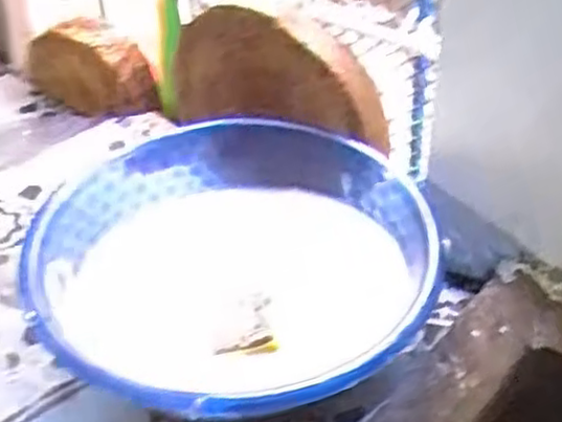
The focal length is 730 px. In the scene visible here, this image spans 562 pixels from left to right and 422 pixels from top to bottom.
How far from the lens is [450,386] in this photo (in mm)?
586

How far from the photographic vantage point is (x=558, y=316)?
0.64 meters

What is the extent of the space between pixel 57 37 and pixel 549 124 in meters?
0.69

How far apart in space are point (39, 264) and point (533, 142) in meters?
0.45

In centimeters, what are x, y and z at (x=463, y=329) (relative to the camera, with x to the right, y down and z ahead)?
(15.9, 10.3, 63.1)

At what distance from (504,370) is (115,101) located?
2.337 feet

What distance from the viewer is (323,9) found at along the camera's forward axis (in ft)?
2.66

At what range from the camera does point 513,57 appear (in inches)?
24.81

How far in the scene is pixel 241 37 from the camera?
2.648 ft

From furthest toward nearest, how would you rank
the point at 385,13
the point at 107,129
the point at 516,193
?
the point at 107,129 > the point at 385,13 > the point at 516,193

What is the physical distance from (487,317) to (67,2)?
0.90 m

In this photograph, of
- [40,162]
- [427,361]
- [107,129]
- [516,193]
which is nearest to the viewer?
[427,361]

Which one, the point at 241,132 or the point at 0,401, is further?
the point at 241,132

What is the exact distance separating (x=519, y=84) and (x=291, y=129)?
239 mm

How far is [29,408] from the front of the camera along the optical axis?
0.61m

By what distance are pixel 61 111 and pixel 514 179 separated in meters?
0.70

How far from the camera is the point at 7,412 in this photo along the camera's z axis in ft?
2.03

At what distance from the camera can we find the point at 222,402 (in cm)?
51.1

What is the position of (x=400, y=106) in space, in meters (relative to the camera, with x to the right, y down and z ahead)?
(0.135, -0.119, 0.818)

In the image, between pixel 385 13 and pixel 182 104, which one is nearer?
pixel 385 13

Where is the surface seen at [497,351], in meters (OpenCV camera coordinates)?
(0.185, 0.119, 0.614)

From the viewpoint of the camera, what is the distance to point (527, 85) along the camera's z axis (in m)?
0.64

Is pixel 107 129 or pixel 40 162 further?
pixel 107 129
